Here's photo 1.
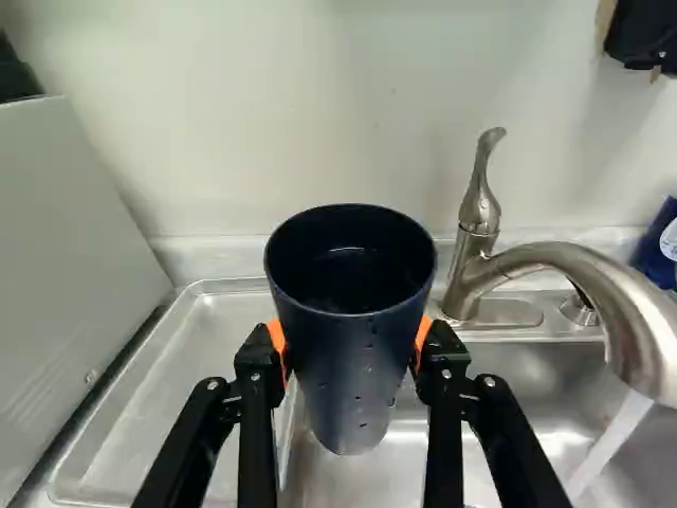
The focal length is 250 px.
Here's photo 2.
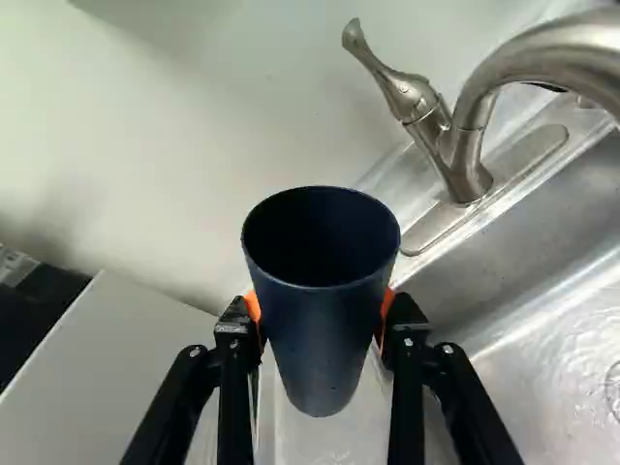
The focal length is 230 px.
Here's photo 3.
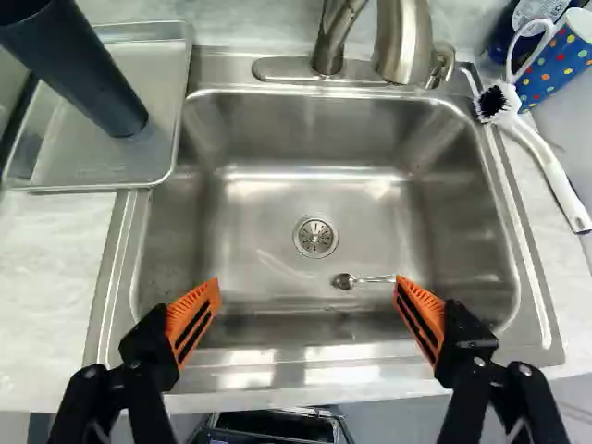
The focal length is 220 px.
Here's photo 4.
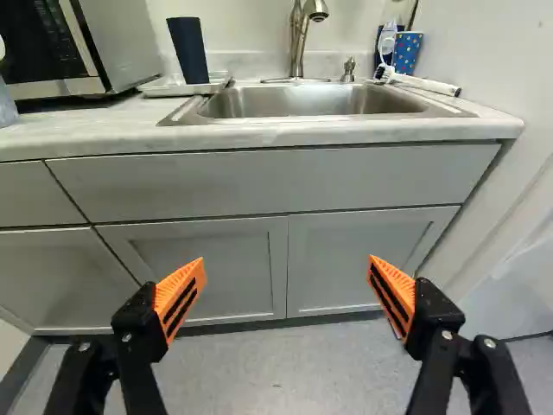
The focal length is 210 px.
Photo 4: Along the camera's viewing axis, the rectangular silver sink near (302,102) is 76.3 cm out.
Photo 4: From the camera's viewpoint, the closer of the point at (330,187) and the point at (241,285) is the point at (330,187).
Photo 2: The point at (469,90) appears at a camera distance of 17.6 cm.
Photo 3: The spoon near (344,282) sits 50.8 cm from the camera.
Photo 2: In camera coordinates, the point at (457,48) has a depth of 32.3 cm.
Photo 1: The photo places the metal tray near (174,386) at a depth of 33.0 cm.
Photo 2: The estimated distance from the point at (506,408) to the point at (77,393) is 56.6 cm.
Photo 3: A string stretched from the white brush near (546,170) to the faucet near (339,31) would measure 40.8 cm.
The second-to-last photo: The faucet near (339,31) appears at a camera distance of 29.7 cm.
